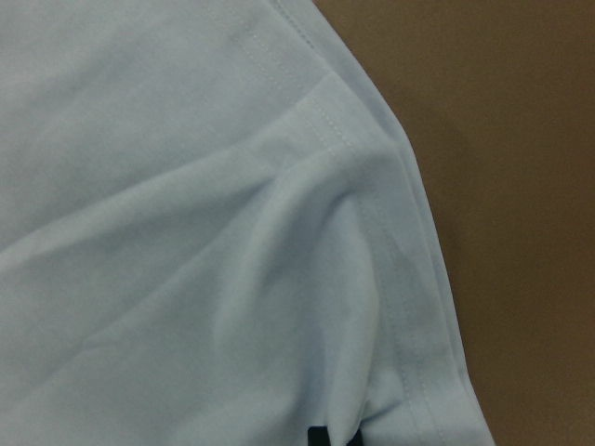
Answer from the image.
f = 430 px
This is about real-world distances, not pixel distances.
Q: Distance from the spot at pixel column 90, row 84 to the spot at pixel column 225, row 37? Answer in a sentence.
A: My estimate is 5.9 cm.
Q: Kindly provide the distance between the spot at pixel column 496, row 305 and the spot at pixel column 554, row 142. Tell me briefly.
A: About 6.7 cm.
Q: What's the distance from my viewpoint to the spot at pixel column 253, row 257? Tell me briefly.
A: Somewhere near 17.0 cm.
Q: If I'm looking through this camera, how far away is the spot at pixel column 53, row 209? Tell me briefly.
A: Estimated at 17.8 cm.
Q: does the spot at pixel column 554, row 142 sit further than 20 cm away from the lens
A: no
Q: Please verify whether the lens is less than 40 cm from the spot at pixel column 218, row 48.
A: yes
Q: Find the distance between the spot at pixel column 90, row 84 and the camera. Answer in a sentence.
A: The camera is 17.9 cm from the spot at pixel column 90, row 84.
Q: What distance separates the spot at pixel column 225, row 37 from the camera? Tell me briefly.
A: 18.0 cm.
